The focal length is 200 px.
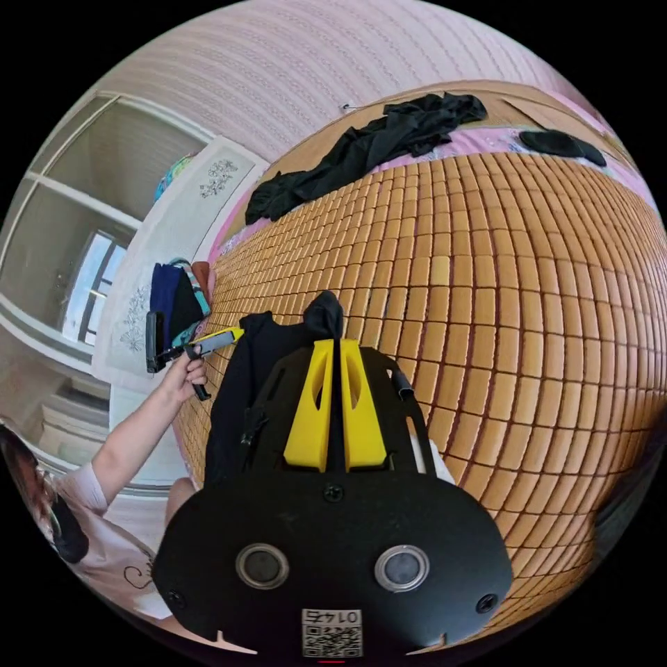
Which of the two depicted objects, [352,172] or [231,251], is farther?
[231,251]

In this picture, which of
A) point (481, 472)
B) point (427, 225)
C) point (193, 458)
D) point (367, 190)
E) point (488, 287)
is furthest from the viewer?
point (193, 458)

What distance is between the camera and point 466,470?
0.128 m

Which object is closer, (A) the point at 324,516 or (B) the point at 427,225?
(A) the point at 324,516

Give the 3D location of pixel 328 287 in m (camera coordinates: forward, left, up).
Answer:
(0.309, 0.003, 0.087)

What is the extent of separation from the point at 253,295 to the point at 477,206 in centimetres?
50.8

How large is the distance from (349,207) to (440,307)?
0.293 m

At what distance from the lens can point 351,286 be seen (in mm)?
278

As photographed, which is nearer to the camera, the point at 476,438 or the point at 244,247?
the point at 476,438

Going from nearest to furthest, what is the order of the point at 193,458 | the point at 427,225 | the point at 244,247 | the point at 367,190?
the point at 427,225 < the point at 367,190 < the point at 193,458 < the point at 244,247

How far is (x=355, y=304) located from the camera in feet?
0.870

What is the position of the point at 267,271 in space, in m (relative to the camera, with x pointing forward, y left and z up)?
(0.481, 0.166, 0.184)

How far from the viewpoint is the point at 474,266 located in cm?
17.5

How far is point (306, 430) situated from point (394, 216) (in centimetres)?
32.7

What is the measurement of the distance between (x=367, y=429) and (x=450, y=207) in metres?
0.309

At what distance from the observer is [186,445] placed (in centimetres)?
54.3

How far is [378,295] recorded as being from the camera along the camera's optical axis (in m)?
0.246

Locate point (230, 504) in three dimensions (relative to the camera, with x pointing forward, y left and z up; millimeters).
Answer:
(39, 28, -46)

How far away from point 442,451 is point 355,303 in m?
0.206

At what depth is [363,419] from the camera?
0.232 feet

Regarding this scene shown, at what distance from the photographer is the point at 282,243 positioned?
1.587 feet

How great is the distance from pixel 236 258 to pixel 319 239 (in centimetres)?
51.0

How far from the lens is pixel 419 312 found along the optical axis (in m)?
0.206
